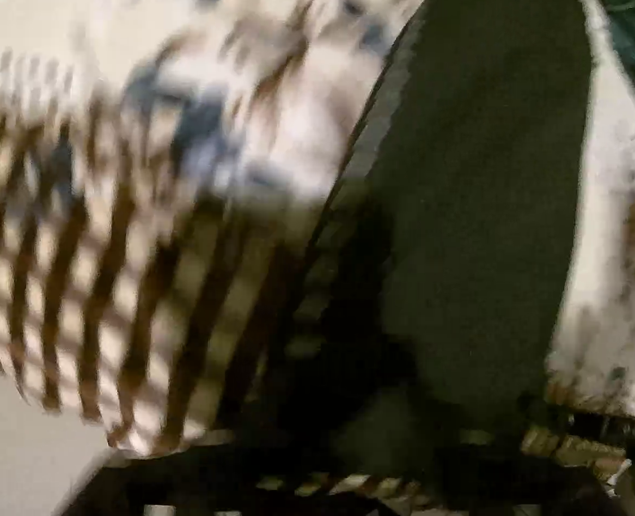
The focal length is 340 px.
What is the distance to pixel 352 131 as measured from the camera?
21.3cm

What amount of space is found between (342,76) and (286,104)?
0.048 m

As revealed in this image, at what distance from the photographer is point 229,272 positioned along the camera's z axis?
0.626 ft

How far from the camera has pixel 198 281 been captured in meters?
0.185

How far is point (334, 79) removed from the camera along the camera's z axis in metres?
0.210

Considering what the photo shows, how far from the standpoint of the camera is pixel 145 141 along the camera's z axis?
0.174 m

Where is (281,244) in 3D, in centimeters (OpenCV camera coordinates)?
(-2.2, -0.8, 20.0)

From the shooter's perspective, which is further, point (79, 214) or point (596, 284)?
point (596, 284)

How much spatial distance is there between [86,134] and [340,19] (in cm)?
19.7

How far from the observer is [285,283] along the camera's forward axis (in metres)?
0.201

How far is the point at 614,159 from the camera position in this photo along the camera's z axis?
1.096ft

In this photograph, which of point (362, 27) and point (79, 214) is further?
point (362, 27)

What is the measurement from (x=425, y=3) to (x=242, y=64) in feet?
0.603

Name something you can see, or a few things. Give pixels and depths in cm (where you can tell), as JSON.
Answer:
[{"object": "white garment", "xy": [132, 177], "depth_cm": 17.2}, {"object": "white table", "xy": [12, 432]}]

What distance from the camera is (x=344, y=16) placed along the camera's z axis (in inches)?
8.39

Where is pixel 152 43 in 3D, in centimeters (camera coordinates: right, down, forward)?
(-11.2, -14.5, 17.2)

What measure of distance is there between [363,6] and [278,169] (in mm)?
166

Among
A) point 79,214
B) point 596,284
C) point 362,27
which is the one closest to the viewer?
point 79,214
